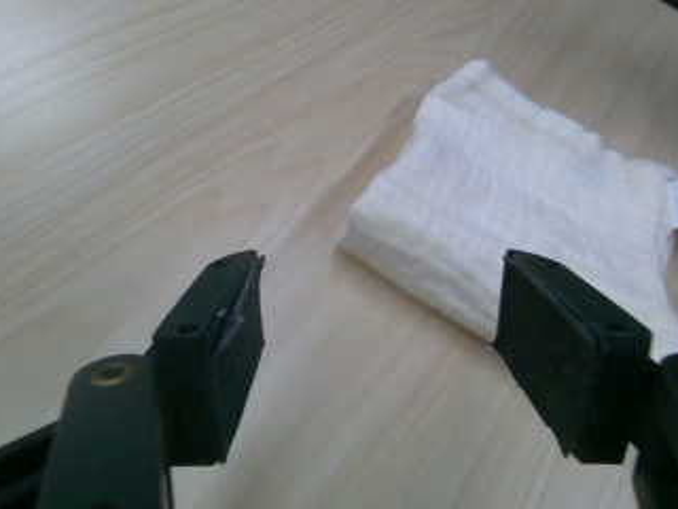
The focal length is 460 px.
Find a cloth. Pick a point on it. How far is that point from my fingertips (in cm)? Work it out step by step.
Where the fingertips would meet: at (376, 285), depth ≈ 11.4 cm
Cloth: at (503, 181), depth ≈ 22.3 cm
Forward = object depth − fingertip depth = 22.3 − 11.4 = 10.9 cm
Right of the fingertips ≈ 7.1 cm
Down from the fingertips ≈ -4.3 cm
Straight-line distance = √(forward² + right² + down²) = √(10.9² + 7.1² + (-4.3)²) = 13.7 cm
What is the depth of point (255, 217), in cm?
20.4
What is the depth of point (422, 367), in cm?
18.6
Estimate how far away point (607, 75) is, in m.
0.329
